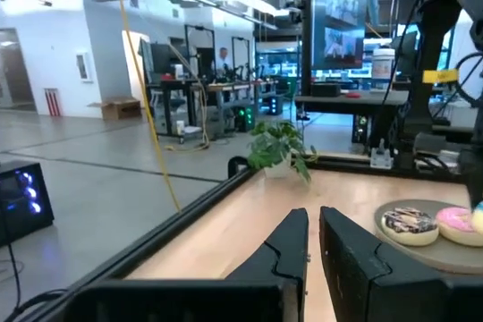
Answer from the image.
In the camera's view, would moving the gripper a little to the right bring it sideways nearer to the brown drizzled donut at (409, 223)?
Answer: yes
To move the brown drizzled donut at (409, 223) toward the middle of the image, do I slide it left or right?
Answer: left
